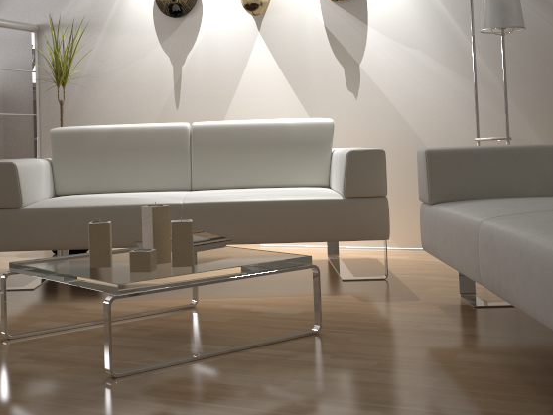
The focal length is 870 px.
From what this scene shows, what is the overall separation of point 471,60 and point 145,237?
102 inches

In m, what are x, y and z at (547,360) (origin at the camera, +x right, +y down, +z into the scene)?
(0.73, 0.41, 2.49)

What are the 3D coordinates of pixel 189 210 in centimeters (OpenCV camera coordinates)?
(-38, 1, 375)

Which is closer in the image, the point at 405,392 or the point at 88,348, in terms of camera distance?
the point at 405,392

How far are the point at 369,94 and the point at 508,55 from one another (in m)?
0.79

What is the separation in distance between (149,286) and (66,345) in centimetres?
52

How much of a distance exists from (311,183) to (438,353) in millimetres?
1872

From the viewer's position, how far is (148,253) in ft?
8.46

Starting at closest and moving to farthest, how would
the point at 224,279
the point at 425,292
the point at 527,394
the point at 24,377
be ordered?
the point at 527,394 < the point at 24,377 < the point at 224,279 < the point at 425,292

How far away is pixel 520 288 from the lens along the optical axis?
2.16m

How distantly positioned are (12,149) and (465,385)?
449 centimetres

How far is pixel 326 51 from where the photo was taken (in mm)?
5039

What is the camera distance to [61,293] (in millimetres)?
3781

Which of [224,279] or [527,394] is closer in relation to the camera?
[527,394]

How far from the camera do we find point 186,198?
3.83 meters

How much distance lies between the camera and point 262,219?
148 inches

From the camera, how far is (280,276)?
410 cm

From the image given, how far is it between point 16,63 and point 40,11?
0.41 m

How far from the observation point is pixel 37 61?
5863 mm

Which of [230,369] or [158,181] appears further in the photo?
[158,181]

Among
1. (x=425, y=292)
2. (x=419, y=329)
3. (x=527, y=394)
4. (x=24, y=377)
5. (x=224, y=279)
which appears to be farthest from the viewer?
(x=425, y=292)

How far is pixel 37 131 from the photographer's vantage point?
588cm

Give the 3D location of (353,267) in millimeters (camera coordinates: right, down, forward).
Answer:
(372, 285, 4327)
